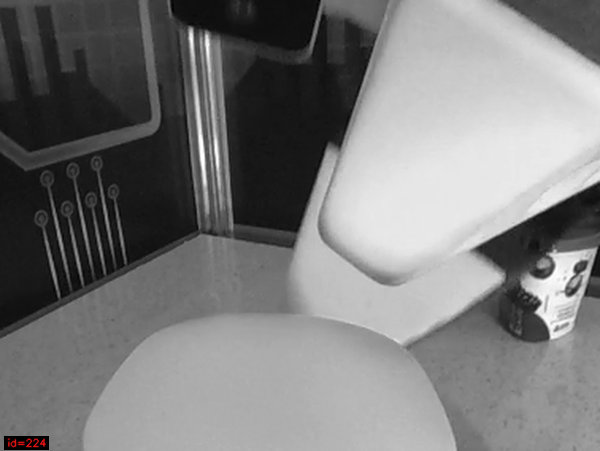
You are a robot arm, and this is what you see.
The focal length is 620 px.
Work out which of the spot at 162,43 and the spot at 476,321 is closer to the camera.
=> the spot at 476,321
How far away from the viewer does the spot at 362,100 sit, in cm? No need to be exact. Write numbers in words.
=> eight centimetres
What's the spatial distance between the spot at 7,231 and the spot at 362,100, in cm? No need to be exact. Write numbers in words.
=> sixty-two centimetres
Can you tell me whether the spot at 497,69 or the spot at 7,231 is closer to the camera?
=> the spot at 497,69
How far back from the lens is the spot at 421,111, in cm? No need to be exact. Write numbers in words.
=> eight centimetres
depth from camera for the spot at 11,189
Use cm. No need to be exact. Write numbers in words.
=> sixty-two centimetres
